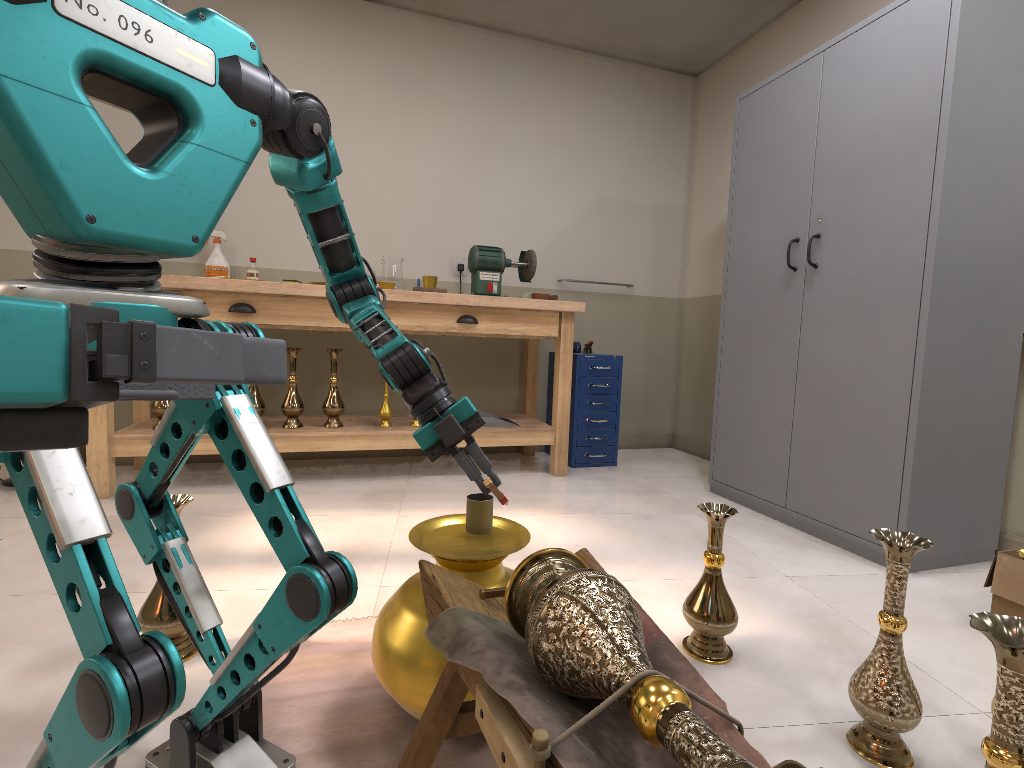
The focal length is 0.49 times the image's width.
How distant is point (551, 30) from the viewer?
2.862 metres

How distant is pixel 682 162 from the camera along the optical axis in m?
3.327

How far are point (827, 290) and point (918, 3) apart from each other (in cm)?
87.6

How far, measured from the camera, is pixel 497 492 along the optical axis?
76.1 centimetres

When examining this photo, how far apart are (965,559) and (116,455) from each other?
10.130ft

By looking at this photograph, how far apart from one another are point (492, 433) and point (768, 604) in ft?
4.652

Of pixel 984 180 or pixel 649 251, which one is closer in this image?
pixel 984 180

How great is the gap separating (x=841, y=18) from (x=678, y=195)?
1169 mm

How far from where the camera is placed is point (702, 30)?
2810mm

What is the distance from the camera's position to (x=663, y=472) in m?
2.793

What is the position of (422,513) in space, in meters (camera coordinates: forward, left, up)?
(1.995, 0.346, -0.501)

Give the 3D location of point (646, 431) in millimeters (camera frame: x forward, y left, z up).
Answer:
(3427, -893, -315)

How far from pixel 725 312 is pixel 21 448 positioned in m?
2.449

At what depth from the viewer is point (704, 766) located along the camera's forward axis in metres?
0.319

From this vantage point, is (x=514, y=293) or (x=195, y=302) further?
(x=514, y=293)

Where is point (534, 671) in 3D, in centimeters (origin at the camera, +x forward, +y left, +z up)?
(50.6, -2.2, -28.2)

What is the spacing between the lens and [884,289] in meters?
1.661

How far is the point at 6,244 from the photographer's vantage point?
230.9cm

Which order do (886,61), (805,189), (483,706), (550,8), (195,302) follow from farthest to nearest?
1. (550,8)
2. (805,189)
3. (886,61)
4. (195,302)
5. (483,706)

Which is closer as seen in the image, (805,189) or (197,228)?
(197,228)

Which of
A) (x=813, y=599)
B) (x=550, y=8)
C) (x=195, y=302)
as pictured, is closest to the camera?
(x=195, y=302)

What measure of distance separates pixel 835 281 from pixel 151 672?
82.62 inches

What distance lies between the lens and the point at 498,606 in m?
0.679
